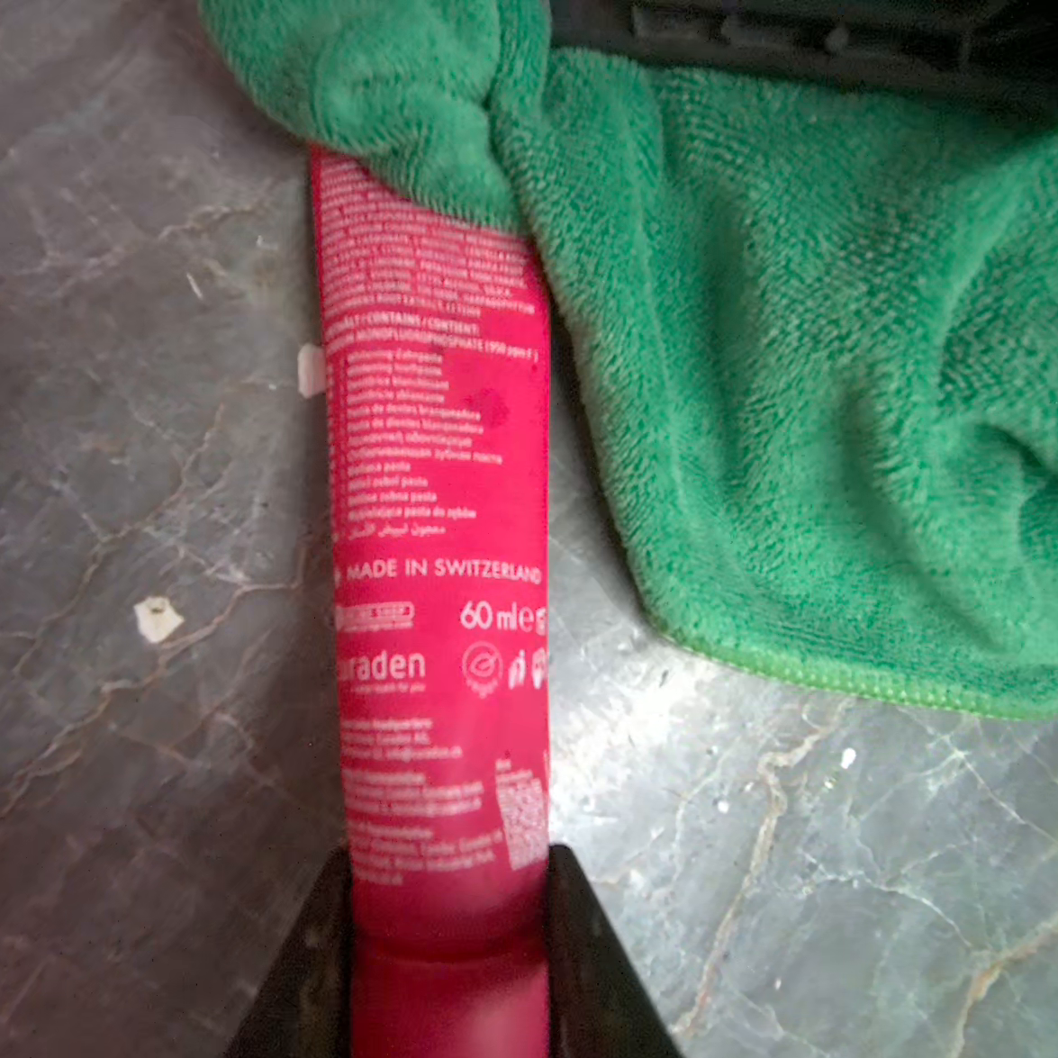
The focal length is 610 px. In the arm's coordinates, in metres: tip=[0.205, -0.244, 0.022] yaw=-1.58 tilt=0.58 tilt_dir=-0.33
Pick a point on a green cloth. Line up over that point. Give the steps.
Green cloth: pixel (951, 347)
Going straight down, the gripper lands at: (451, 878)
Offset right in the image ≈ 0.078 m
Offset up in the image ≈ 0.079 m
Image right, in the arm's axes = (cos(yaw), sin(yaw)) = (cos(-1.58), sin(-1.58)) = (-0.009, -1.000)
Image up, in the arm's axes = (-sin(yaw), cos(yaw)) = (1.000, -0.009)
Move = offset right × image right + offset up × image up = 0.078 × (-0.009, -1.000) + 0.079 × (1.000, -0.009) = (0.078, -0.079) m
Goal = tip + move = (0.205, -0.244) + (0.078, -0.079) = (0.283, -0.323) m
Distance to move = √(0.078² + (-0.079)²) = 0.111 m
Lined up before moving (within 0.02 m)? 0.111 ≥ 0.02, so no
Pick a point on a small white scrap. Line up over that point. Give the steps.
Small white scrap: pixel (158, 620)
Going straight down, the gripper lands at: (451, 878)
Offset right in the image ≈ -0.047 m
Offset up in the image ≈ 0.038 m
Image right, in the arm's axes = (cos(yaw), sin(yaw)) = (cos(-1.58), sin(-1.58)) = (-0.009, -1.000)
Image up, in the arm's axes = (-sin(yaw), cos(yaw)) = (1.000, -0.009)
Move = offset right × image right + offset up × image up = -0.047 × (-0.009, -1.000) + 0.038 × (1.000, -0.009) = (0.038, 0.047) m
Goal = tip + move = (0.205, -0.244) + (0.038, 0.047) = (0.243, -0.197) m
Distance to move = √(0.038² + 0.047²) = 0.060 m
Lined up before moving (within 0.02 m)? 0.060 ≥ 0.02, so no
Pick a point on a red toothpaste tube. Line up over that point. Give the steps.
Red toothpaste tube: pixel (429, 286)
Going straight down, the gripper lands at: (451, 878)
Offset right in the image ≈ -0.006 m
Offset up in the image ≈ 0.086 m
Image right, in the arm's axes = (cos(yaw), sin(yaw)) = (cos(-1.58), sin(-1.58)) = (-0.009, -1.000)
Image up, in the arm's axes = (-sin(yaw), cos(yaw)) = (1.000, -0.009)
Move = offset right × image right + offset up × image up = -0.006 × (-0.009, -1.000) + 0.086 × (1.000, -0.009) = (0.086, 0.005) m
Goal = tip + move = (0.205, -0.244) + (0.086, 0.005) = (0.291, -0.239) m
Distance to move = √(0.086² + 0.005²) = 0.086 m
Lined up before moving (within 0.02 m)? 0.086 ≥ 0.02, so no
